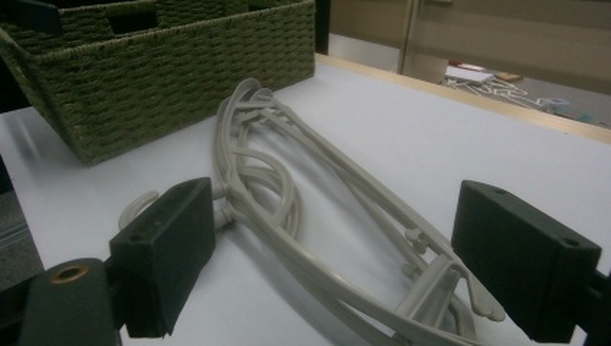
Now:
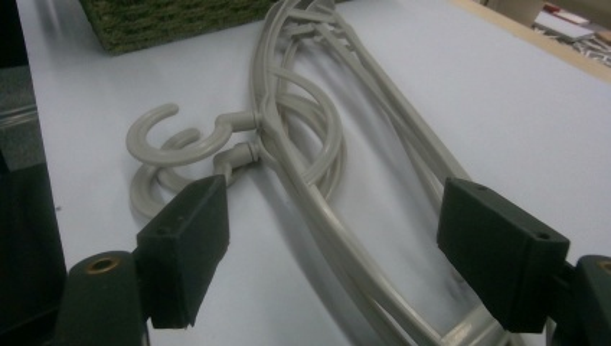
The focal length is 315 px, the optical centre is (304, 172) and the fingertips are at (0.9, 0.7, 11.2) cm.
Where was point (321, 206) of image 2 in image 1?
[290, 244]
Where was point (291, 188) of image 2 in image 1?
[262, 234]
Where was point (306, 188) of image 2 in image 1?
[274, 230]
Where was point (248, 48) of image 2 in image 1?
[207, 138]
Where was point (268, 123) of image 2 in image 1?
[234, 188]
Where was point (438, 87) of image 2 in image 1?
[368, 138]
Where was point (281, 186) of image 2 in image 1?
[255, 237]
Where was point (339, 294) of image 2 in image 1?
[318, 311]
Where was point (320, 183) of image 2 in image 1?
[285, 226]
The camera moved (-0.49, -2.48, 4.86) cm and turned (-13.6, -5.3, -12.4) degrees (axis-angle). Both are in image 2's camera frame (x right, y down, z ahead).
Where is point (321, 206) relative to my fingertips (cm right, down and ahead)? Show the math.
In image 1: (290, 244)
Lens distortion: small
Corrected for the turn = (290, 244) rotated by (13.6, 5.3, 12.4) degrees = (312, 167)
Disparity in y = 167 - 206 = -39 px
Pixels from centre = 167 - 172 = -5 px
Depth = (focal length · move down - pixels from centre · move ahead) / disparity = (315 · (-2.48) - (-5) · 4.86) / (-39) = (-781.2 - (-24.3)) / (-39) = -756.9 / (-39) = 19.4 cm
Right of the camera = (x - centre x) · depth / focal length = (321 - 304) · 19.4 / 315 = 1.0 cm
Down from the camera = (y - centre y) · depth / focal length = (206 - 172) · 19.4 / 315 = 2.1 cm
From the fingertips = (right, down, depth) - fingertips = (1.0, 2.1, 19.4) - (0.9, 0.7, 11.2) = (0.1, 1.4, 8.2) cm
Would the fingertips close on that exact spot? no
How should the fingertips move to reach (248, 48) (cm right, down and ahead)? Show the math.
In image 1: (207, 138)
Lens distortion: small
Corrected for the turn = (207, 138) rotated by (13.6, 5.3, 12.4) degrees = (251, 43)
Disparity in y = 43 - 48 = -5 px, too small to triangulate
Depth ≈ 32.6 cm
Right of the camera ≈ -5.9 cm
Down from the camera ≈ -13.0 cm
From the fingertips = (right, down, depth) - fingertips = (-5.9, -13.0, 32.6) - (0.9, 0.7, 11.2) = (-6.8, -13.7, 21.4) cm
Would the fingertips close on that exact spot? no
